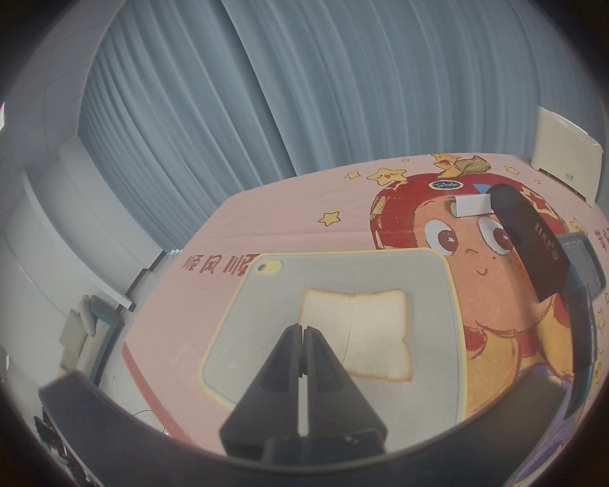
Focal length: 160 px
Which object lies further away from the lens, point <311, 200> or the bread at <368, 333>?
Point <311, 200>.
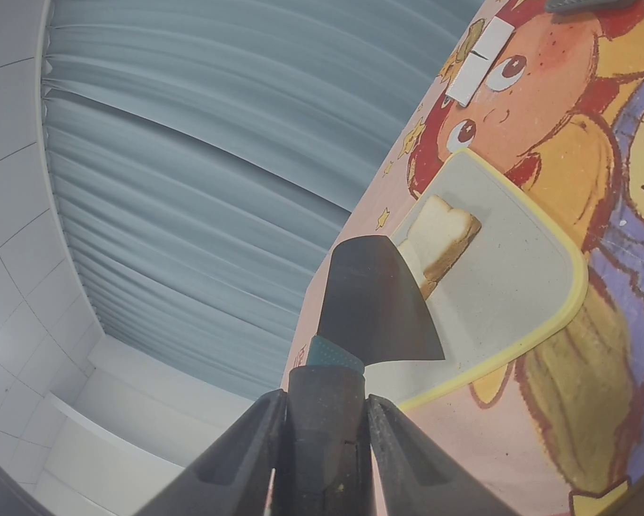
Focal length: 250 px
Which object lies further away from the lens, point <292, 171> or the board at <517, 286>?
Point <292, 171>.
